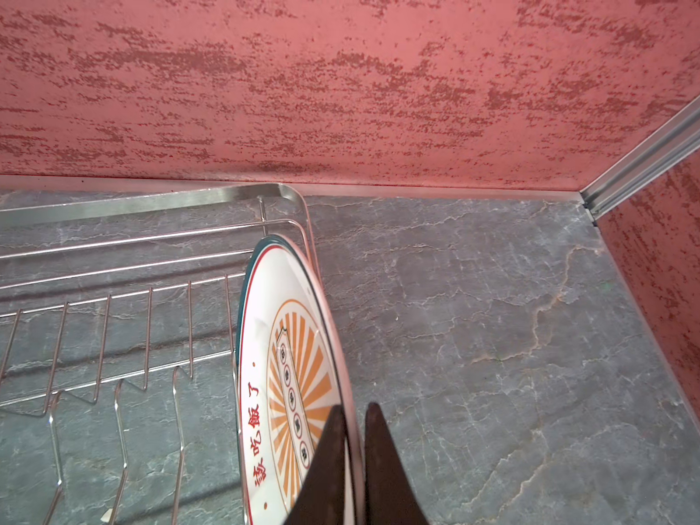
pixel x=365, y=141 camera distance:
32.2 centimeters
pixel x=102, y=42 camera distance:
21.4 centimeters
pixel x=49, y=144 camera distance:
28.8 centimeters
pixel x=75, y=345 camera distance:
24.4 centimeters
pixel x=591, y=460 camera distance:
26.9 centimeters
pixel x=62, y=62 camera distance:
22.4 centimeters
